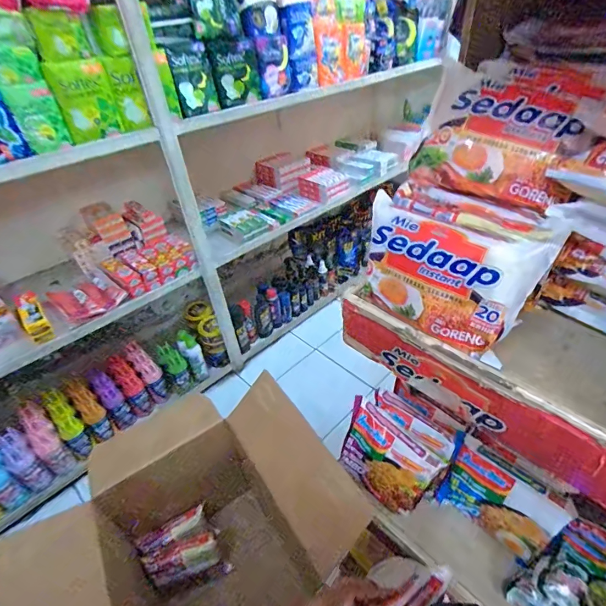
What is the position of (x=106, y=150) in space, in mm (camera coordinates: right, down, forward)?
(-466, -364, 896)

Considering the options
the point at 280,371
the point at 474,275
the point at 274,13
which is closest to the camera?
the point at 474,275

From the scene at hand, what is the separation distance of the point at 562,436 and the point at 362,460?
0.946 feet

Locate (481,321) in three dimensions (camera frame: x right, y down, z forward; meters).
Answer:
(0.141, 0.014, 0.291)

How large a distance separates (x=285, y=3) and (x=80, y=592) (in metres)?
1.34

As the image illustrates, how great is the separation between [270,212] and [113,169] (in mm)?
528

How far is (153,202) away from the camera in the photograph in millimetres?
1387

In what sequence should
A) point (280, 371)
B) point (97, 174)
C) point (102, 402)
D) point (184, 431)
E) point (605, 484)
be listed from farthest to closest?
point (280, 371), point (102, 402), point (97, 174), point (184, 431), point (605, 484)

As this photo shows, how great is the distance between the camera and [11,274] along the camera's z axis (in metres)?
1.17

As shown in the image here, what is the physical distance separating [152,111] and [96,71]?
12.0cm

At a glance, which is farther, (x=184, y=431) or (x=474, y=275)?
(x=184, y=431)

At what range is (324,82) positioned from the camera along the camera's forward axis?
1.19 metres

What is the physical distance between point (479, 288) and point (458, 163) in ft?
0.42

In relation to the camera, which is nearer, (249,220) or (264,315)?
(249,220)

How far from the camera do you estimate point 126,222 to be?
1.24 m

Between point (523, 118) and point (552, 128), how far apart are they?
0.03 meters

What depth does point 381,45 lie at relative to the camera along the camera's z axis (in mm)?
1271

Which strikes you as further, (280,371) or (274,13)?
(280,371)

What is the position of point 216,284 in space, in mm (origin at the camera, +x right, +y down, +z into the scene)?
(-290, -63, 1272)

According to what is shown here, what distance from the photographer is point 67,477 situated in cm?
116.6

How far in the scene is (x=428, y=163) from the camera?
1.157 feet

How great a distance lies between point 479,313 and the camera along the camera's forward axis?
0.29 meters

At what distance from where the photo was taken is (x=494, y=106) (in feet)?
1.02
